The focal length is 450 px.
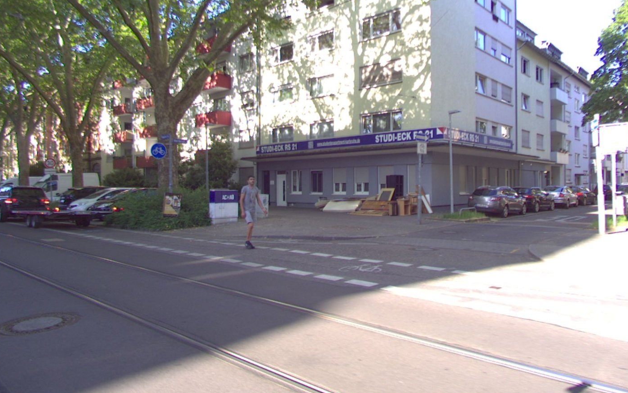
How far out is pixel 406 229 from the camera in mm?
15965

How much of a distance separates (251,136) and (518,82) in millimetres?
20491

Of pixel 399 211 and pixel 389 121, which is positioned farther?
pixel 389 121

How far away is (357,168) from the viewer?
2632cm

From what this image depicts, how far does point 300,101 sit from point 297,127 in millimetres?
1693

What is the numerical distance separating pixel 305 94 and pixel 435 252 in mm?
20951

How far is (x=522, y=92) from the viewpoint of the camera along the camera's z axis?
33.1 m

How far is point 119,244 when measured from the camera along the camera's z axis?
1256 centimetres

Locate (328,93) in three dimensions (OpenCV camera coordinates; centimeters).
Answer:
(96, -636, 2822)

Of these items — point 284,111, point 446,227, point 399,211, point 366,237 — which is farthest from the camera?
point 284,111

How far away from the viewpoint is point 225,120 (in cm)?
3503

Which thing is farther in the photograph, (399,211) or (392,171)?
(392,171)

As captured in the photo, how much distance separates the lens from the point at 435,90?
2340 centimetres

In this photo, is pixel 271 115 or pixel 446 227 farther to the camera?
pixel 271 115

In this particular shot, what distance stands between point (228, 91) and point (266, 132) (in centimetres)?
571

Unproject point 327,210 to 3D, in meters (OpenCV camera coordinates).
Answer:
(0.72, 0.72, 24.48)

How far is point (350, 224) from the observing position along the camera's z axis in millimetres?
17950

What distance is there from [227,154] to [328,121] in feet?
28.5

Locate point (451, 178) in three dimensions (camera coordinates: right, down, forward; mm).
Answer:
(7600, -950, 24321)

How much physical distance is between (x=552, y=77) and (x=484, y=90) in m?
17.8

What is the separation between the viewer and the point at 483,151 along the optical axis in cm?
2429

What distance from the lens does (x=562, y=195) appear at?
27778 millimetres

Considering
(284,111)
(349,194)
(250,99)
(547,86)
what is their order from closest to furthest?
(349,194), (284,111), (250,99), (547,86)
